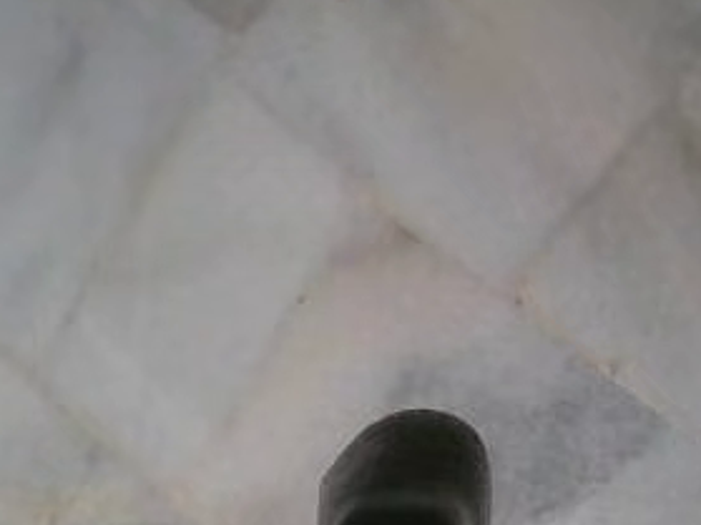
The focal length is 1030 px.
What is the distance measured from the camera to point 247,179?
766 mm

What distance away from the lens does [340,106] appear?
0.753 meters

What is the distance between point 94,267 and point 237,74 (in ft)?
0.579

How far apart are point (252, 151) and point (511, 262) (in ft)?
0.682

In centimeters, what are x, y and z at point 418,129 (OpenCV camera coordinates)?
(4.9, -9.3, 73.1)

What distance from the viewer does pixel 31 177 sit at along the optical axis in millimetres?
832

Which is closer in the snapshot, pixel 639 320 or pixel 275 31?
pixel 639 320

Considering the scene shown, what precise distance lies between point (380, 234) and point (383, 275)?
28 millimetres

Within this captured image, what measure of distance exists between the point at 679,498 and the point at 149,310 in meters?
0.399

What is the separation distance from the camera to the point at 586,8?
27.90 inches

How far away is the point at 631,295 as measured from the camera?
0.664 m

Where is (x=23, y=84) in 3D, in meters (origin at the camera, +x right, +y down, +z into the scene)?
(-0.246, -0.135, 0.855)

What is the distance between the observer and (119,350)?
30.49 inches

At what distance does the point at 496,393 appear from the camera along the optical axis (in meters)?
0.681

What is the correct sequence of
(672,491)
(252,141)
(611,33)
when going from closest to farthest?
(672,491), (611,33), (252,141)

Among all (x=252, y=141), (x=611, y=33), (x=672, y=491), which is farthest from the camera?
(x=252, y=141)

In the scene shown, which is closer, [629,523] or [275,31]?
[629,523]

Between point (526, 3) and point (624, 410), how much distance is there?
29.2 centimetres

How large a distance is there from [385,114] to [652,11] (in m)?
0.198

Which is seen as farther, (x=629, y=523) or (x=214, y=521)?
(x=214, y=521)

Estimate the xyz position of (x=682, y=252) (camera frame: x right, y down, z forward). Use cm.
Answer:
(22.0, -0.8, 65.9)

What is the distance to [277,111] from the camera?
30.25 inches

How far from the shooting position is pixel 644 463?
64.1cm
